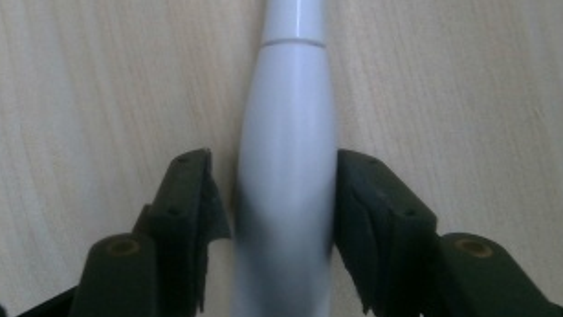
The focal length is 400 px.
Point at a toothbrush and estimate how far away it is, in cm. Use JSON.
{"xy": [287, 174], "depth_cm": 8.4}
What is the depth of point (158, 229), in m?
0.07
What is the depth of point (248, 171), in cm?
8.7
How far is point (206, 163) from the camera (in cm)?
8.8
